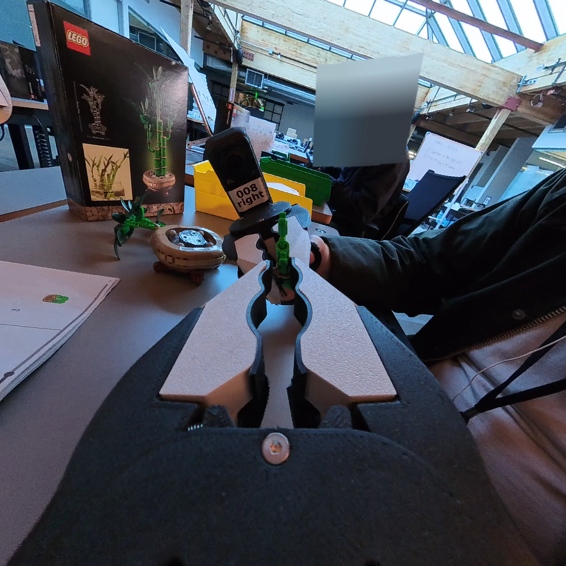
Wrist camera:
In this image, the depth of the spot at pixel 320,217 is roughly 85.1 cm.
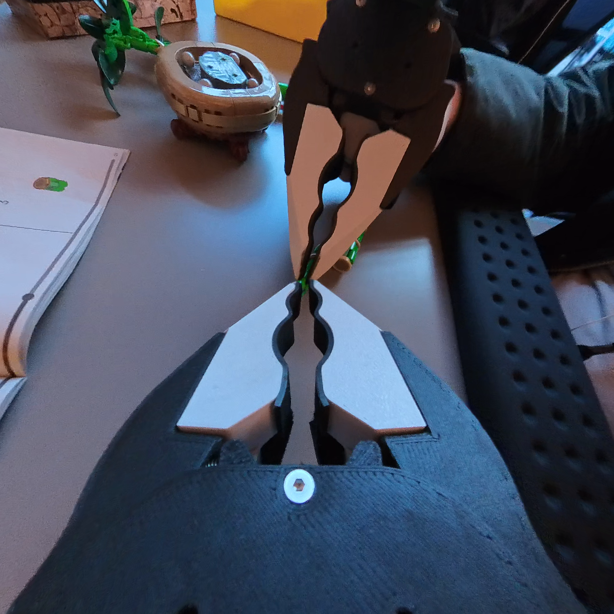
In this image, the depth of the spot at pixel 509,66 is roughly 23.5 cm.
